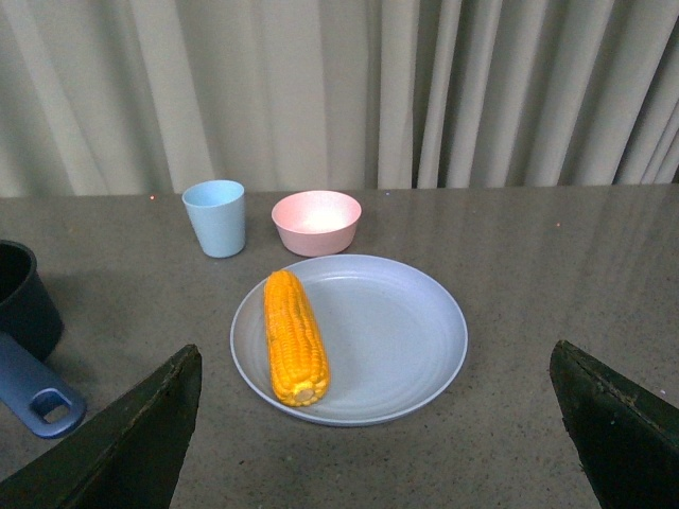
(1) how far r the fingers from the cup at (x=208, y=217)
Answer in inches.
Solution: 17.4 in from the fingertips.
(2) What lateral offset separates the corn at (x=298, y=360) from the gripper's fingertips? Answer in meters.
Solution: Looks like 0.042 m to the left.
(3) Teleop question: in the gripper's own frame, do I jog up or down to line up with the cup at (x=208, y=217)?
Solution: In the gripper's own frame, the vertical direction toward the cup at (x=208, y=217) is down.
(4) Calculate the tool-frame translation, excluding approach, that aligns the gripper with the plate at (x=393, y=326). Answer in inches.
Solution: The in-plane displacement from the gripper axis to the plate at (x=393, y=326) amounts to 1.8 in to the right and 8.0 in down.
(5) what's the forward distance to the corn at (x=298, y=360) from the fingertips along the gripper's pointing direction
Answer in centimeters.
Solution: Approx. 17.7 cm.
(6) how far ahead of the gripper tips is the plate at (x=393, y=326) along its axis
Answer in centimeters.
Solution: I'd say 26.1 cm.
